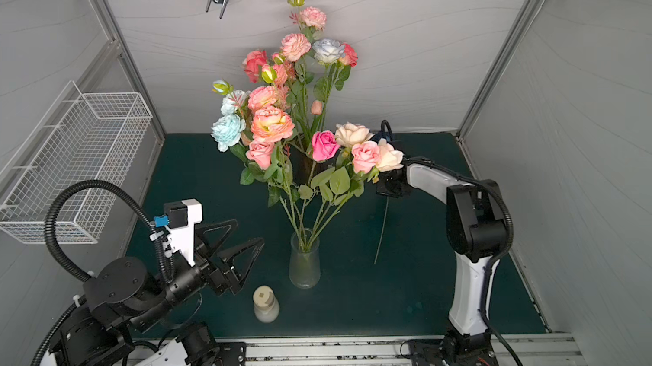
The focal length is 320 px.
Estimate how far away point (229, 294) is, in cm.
47.7
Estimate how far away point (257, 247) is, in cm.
49.8
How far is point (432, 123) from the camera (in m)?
1.234
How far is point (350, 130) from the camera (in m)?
0.650
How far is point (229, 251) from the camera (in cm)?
46.4
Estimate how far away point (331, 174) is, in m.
0.643
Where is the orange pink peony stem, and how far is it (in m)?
(270, 125), 0.559 m
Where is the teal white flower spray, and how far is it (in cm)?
(227, 132), 59.6 cm
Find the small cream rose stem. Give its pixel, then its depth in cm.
(348, 134), 65.0 cm
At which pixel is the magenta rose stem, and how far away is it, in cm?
(325, 145), 58.3 cm
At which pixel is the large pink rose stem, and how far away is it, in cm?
(255, 60), 83.2 cm
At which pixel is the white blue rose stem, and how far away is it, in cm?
(327, 51), 77.4 cm
